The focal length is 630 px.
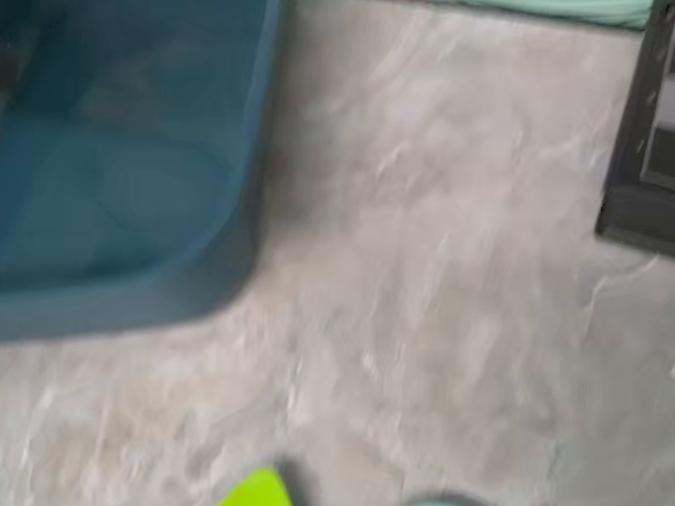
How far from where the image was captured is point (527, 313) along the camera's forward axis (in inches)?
13.44

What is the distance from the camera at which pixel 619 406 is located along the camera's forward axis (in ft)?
1.007

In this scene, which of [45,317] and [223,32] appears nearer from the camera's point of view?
[45,317]

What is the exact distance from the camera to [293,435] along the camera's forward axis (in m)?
0.332

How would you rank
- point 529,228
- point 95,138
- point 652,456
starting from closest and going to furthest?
point 652,456
point 529,228
point 95,138

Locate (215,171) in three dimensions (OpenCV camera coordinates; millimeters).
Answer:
(-76, -52, 424)

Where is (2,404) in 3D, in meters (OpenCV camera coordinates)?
(-0.170, 0.071, 0.368)

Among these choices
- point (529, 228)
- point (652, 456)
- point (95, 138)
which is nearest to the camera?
point (652, 456)

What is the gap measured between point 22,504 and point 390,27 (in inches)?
14.35

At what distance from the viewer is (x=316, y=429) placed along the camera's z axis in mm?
331

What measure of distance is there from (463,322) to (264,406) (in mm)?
112

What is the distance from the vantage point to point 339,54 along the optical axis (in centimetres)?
47.3

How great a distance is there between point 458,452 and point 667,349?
122mm

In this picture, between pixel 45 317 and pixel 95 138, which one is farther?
pixel 95 138

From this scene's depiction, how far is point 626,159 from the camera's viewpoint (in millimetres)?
336

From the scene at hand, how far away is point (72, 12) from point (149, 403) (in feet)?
1.140

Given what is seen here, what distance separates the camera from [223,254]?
33.6 cm

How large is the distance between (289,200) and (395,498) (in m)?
0.180

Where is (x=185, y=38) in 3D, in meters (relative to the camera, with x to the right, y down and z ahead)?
(-0.115, -0.159, 0.506)

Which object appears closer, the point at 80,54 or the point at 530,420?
the point at 530,420

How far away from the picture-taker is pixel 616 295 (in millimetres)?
337

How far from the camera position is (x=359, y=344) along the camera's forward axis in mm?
350

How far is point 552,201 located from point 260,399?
200 millimetres
